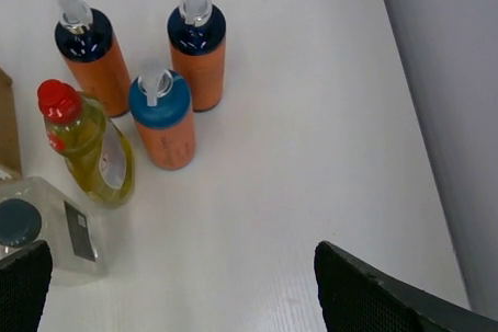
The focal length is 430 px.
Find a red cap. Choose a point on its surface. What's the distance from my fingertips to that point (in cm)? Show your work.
Where the fingertips would meet: pixel (179, 246), depth ≈ 14.9 cm
Red cap: pixel (60, 102), depth ≈ 30.5 cm
Ahead = object depth − fingertip depth = 30.5 − 14.9 = 15.6 cm
Right of the fingertips ≈ -8.9 cm
Down from the fingertips ≈ -8.1 cm
Distance = √(ahead² + right² + down²) = √(15.6² + (-8.9)² + (-8.1)²) = 19.7 cm
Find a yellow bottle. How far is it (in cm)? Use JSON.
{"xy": [97, 151], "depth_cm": 36.4}
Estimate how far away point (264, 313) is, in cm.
45.4
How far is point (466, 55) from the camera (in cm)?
43.4
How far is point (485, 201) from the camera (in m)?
0.43
